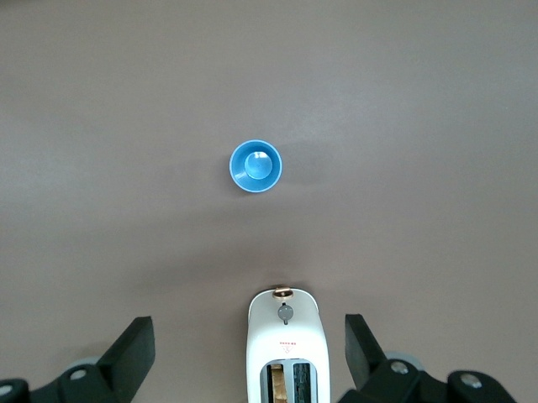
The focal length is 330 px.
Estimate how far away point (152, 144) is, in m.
0.616
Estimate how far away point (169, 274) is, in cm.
65.1
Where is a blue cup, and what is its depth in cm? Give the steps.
Pixel: (255, 161)
Edges: (229, 165), (282, 165)
Size in the image = 282 − 229 = 53 px
Physical size ≈ 8.9 cm
Distance = focal length × physical size / size in the image = 330 × 8.9 / 53 = 55.4 cm
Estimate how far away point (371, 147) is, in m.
0.607
